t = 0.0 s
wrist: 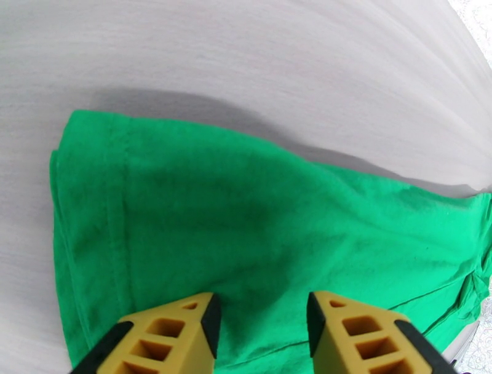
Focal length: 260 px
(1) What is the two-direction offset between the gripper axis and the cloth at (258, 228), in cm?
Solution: Slide 0.0 cm to the left and 2.6 cm up.
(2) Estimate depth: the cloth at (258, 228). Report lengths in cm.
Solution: Around 9.6 cm.
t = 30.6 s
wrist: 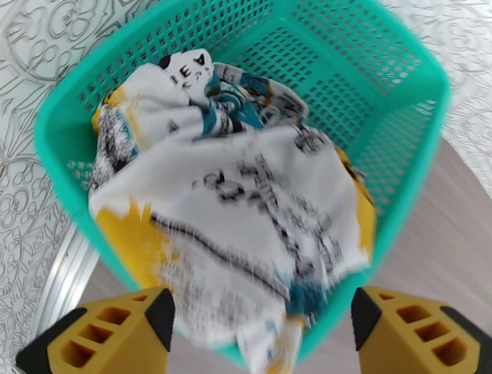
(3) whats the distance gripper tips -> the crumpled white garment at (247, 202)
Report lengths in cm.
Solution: That's about 6.5 cm.
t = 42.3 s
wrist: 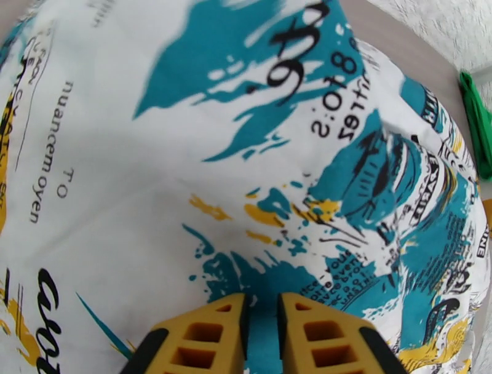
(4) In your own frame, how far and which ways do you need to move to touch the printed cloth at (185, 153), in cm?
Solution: 2.6 cm to the left, 5.4 cm up and 2.4 cm forward, relative to the hand.
